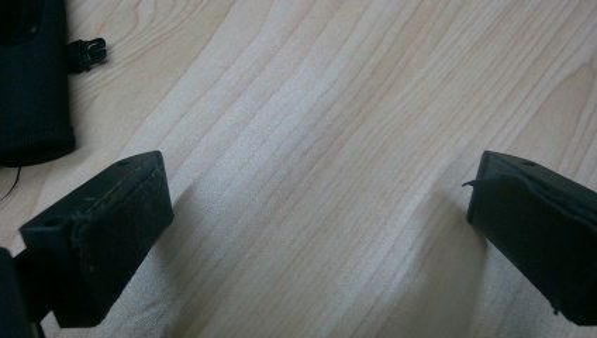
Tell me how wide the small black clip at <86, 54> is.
1.3cm
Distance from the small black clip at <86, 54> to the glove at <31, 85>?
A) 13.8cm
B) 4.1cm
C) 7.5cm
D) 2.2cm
D) 2.2cm
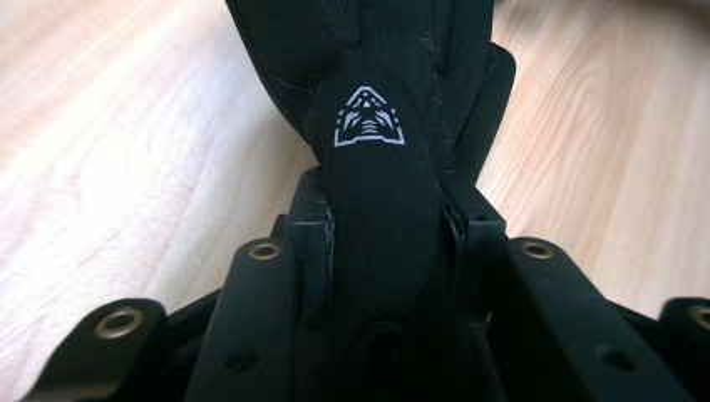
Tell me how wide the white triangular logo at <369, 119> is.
1.5cm
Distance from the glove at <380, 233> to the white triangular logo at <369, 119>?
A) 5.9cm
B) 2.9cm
B) 2.9cm
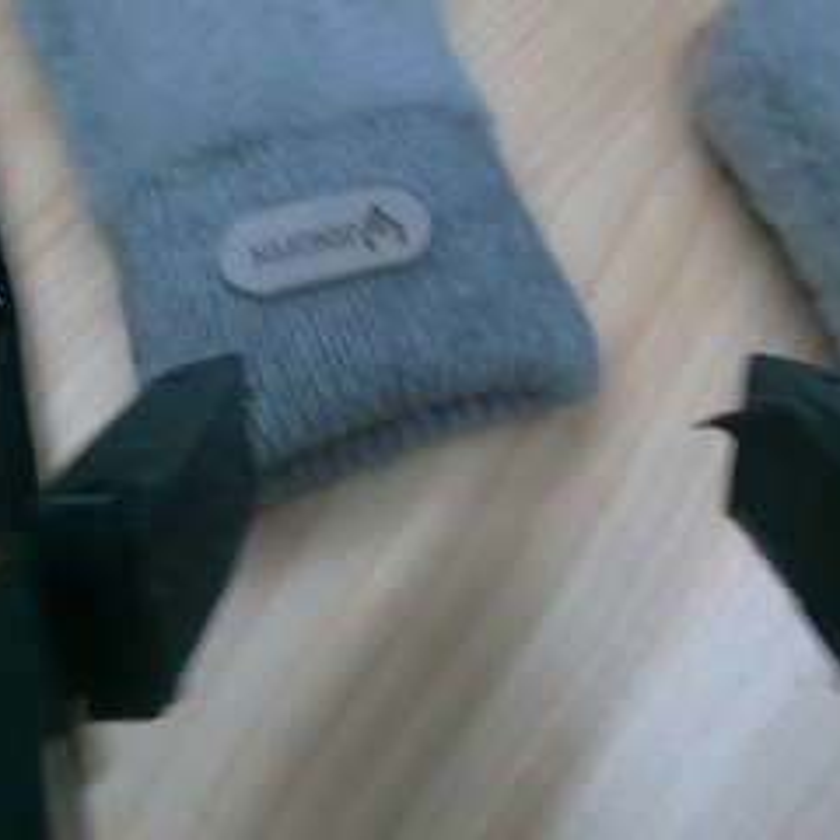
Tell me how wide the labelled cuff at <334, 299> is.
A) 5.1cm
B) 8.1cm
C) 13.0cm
B) 8.1cm
